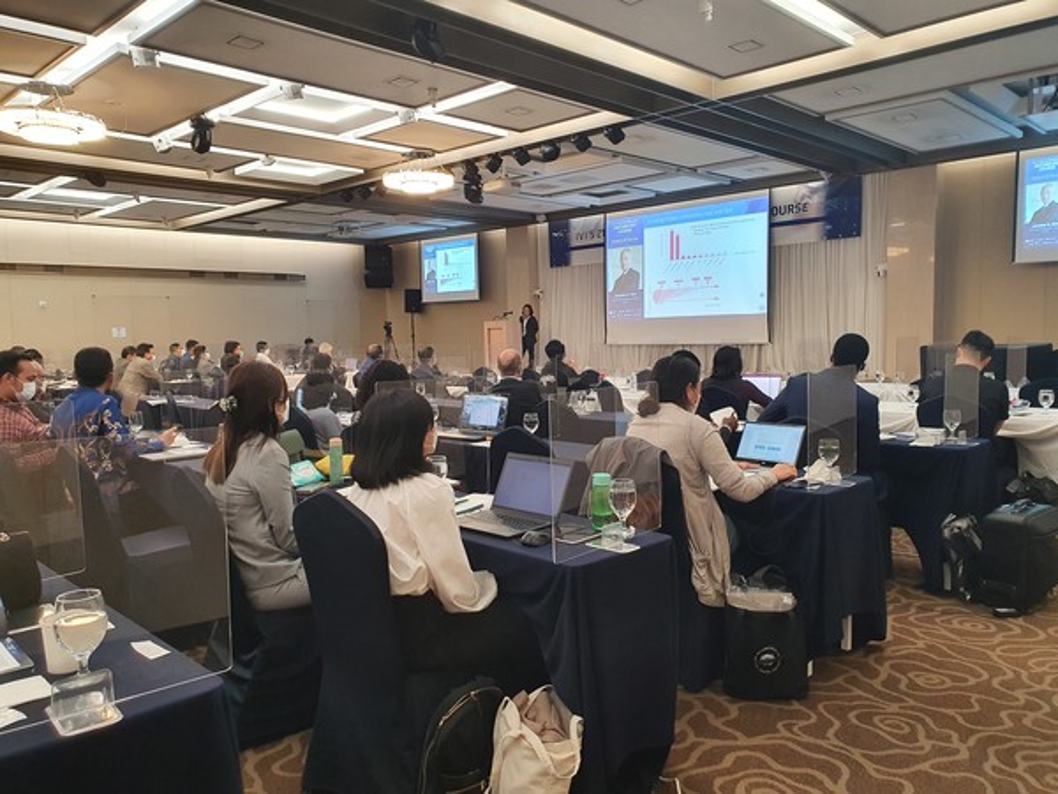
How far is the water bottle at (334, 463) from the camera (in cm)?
377.9
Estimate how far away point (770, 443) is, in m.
3.82
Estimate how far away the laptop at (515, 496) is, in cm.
270.9
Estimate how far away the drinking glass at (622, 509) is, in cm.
257.2
